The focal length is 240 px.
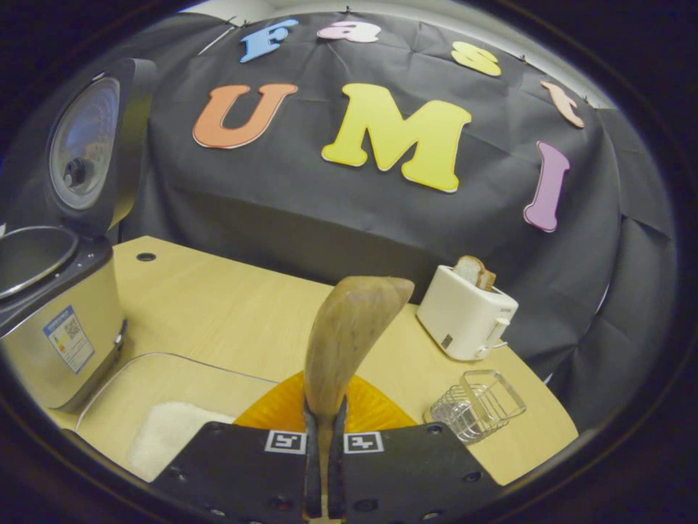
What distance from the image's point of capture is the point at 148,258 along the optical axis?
0.451 metres

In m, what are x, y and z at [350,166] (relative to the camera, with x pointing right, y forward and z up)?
(0.009, 0.570, 0.277)

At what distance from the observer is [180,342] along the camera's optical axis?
244 millimetres

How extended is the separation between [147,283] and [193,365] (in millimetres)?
269

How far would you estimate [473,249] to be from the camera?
0.585 meters

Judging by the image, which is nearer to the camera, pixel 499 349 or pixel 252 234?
pixel 499 349

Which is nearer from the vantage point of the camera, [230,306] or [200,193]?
[230,306]

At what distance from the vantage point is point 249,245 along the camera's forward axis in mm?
631

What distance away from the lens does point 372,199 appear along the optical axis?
580 mm

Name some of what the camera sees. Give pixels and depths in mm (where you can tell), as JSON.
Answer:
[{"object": "wire chopstick holder", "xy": [478, 404]}, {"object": "white toaster", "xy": [467, 313], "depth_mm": 413}, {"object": "open rice cooker", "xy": [52, 320]}, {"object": "wooden spoon", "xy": [354, 327], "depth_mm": 85}, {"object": "clear tray", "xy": [150, 378]}]

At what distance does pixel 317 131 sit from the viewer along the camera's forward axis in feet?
1.834

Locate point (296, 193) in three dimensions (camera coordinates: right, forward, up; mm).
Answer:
(-131, 588, 205)

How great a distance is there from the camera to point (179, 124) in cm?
54.1

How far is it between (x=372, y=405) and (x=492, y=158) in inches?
27.47

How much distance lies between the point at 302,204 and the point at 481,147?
52.5 centimetres

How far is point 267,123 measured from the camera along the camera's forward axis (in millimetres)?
560

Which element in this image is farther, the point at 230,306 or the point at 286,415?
the point at 230,306

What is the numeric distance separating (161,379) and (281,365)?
0.158 metres
